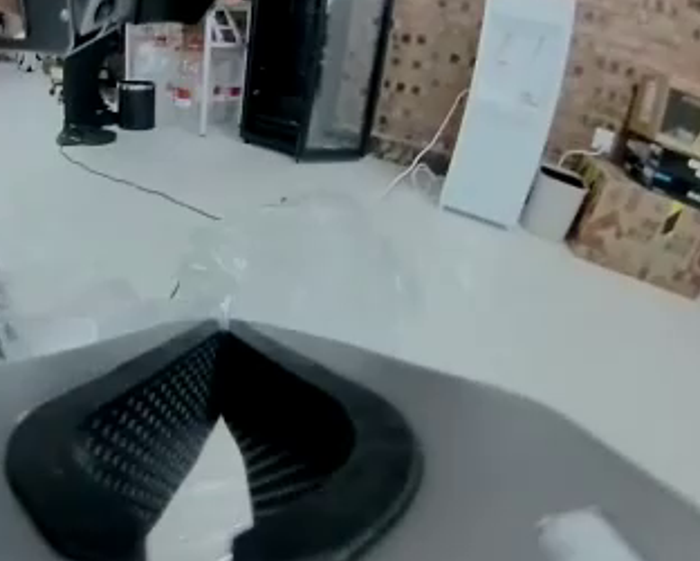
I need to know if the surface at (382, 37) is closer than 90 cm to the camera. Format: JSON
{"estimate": false}

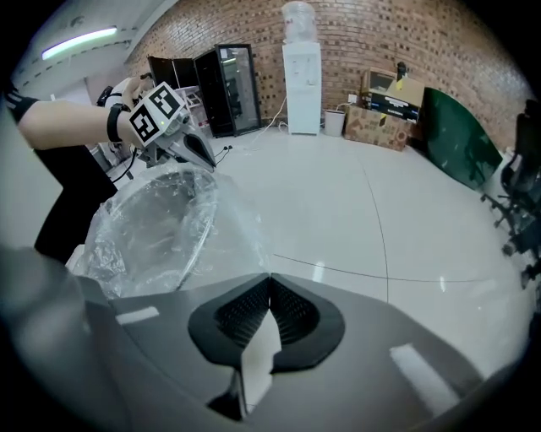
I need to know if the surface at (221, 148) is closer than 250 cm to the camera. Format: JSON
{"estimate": true}

